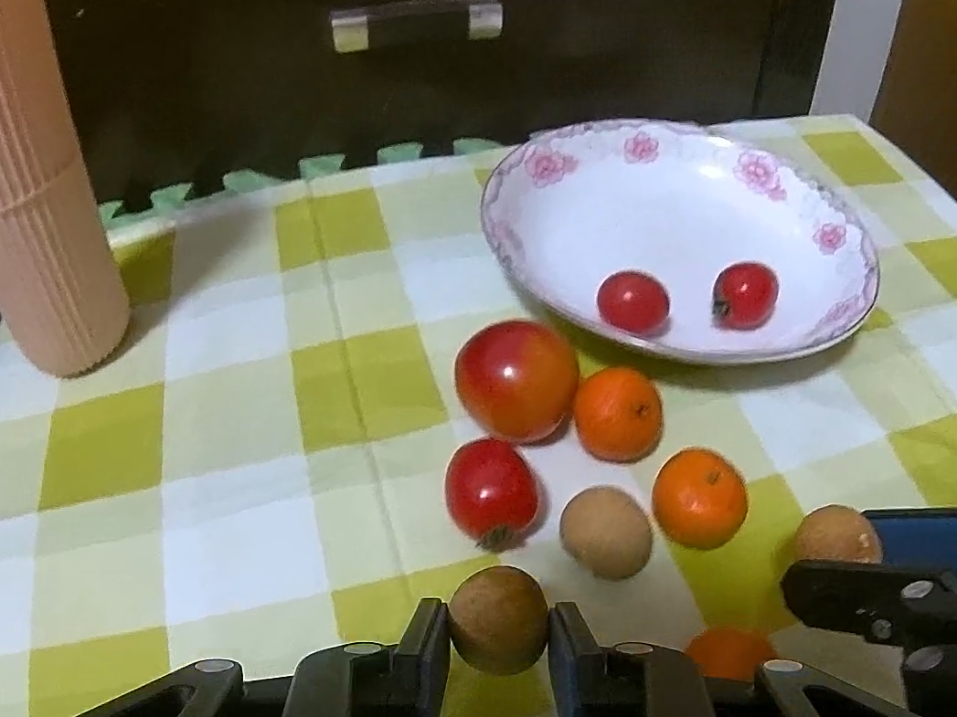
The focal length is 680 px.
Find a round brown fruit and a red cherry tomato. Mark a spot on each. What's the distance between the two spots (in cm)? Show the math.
Round brown fruit: pixel (496, 612), depth: about 14.5 cm
Red cherry tomato: pixel (492, 492), depth: about 21.1 cm
Offset in the image plane: about 2.3 cm
Depth offset = 21.1 - 14.5 = 6.6 cm
Straight-line distance = sqrt(offset in the image plane^2 + depth offset^2) = sqrt(2.3^2 + 6.6^2) = 7.0 cm
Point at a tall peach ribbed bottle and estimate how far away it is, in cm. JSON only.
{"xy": [25, 171], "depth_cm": 18.5}
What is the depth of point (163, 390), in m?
0.26
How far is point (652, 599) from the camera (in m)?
0.21
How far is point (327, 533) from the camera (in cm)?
22.5
